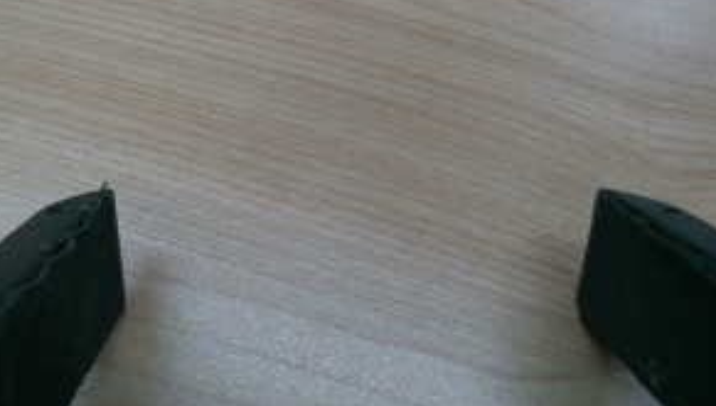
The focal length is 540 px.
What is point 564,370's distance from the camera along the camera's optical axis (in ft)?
0.33

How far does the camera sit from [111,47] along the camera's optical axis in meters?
0.12

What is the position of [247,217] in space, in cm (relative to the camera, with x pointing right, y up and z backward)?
(-2.3, -0.3, -10.7)

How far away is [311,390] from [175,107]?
0.221 ft

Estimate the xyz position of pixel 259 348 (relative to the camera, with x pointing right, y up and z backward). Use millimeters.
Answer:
(-18, -26, -96)

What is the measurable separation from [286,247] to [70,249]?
1.76 inches

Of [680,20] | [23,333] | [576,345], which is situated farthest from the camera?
[680,20]

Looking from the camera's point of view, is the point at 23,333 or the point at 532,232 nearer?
the point at 23,333

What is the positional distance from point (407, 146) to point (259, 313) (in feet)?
0.15

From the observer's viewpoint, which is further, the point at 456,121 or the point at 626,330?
the point at 456,121

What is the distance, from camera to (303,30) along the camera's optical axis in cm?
12.9

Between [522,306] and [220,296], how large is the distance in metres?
0.06

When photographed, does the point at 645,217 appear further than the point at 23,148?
No

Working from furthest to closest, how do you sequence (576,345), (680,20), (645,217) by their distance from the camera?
(680,20) → (576,345) → (645,217)

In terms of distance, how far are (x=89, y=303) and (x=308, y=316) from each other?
40mm

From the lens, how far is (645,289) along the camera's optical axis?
77 millimetres

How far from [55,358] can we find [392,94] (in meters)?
0.09

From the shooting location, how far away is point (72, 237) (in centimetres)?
6.9

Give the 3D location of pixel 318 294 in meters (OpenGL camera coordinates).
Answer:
(-0.008, -0.017, -0.101)

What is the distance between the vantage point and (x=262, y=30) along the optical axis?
128 millimetres

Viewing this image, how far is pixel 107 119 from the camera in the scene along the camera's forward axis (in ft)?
0.37

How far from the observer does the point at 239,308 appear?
99mm

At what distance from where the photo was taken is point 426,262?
10.6cm
